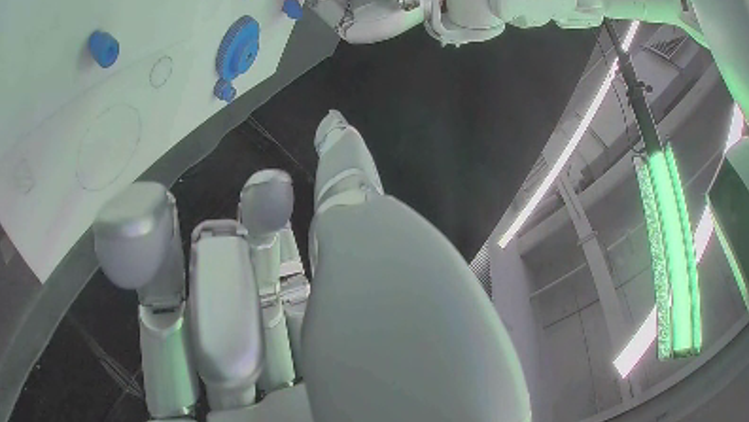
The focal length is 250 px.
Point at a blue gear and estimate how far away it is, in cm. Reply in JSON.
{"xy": [239, 48], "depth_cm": 22.2}
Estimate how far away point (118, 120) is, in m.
0.14
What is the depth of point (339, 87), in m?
0.99
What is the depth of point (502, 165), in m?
1.09
